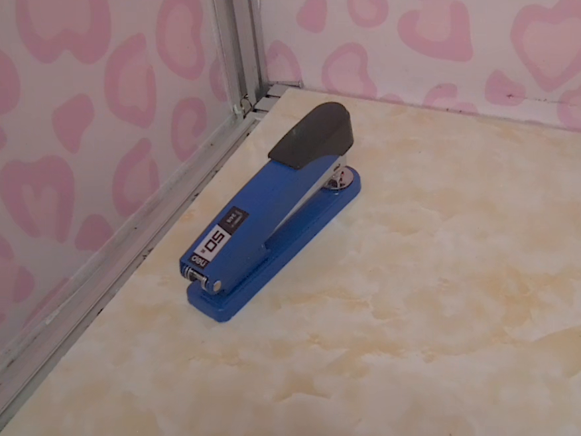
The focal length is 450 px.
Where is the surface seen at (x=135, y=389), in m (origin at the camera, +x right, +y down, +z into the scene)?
(-0.078, 0.084, 0.233)

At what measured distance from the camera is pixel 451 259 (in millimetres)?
275

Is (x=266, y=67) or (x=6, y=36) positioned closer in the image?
(x=6, y=36)

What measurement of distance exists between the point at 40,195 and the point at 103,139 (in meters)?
0.064

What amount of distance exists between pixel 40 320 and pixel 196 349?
0.150 metres

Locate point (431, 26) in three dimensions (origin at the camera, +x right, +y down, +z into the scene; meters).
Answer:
(0.130, -0.159, 0.410)

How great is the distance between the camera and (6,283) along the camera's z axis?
0.312 meters

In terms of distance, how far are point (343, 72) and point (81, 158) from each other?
258 millimetres

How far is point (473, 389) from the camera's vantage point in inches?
8.19

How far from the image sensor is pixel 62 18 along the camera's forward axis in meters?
0.326

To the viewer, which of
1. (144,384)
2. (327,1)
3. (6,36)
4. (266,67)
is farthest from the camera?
(266,67)

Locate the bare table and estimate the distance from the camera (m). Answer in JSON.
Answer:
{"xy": [481, 356], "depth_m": 0.221}

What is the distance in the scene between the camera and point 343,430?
202 mm

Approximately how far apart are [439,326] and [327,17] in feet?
1.045

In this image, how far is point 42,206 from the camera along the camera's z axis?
0.329m

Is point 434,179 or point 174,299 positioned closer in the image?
point 174,299

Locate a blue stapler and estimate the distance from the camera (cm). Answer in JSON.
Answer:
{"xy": [267, 212], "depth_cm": 26.3}

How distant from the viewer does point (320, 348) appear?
23.7 centimetres

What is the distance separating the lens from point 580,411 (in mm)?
192
